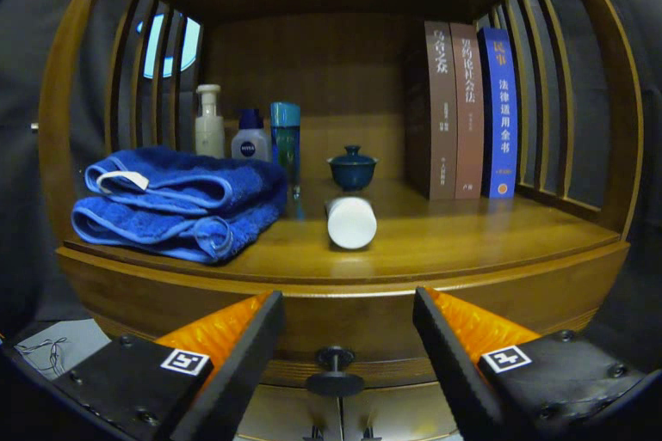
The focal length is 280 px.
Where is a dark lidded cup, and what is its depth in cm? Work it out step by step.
Pixel: (352, 168)
Edges: (336, 185), (366, 155)
Apparent size = sqrt((366 - 336)^2 + (185 - 155)^2) = 42 px
True size ≈ 6.6 cm
Distance from the camera = focal length * true size / apparent size = 280 * 6.6 / 42 = 44.0 cm
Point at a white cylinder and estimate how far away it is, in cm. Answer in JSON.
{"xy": [350, 221], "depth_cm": 20.4}
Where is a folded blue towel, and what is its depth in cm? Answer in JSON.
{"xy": [179, 200], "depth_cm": 18.7}
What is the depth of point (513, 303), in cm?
15.2
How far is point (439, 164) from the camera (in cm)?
34.6
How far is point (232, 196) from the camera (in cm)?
19.9
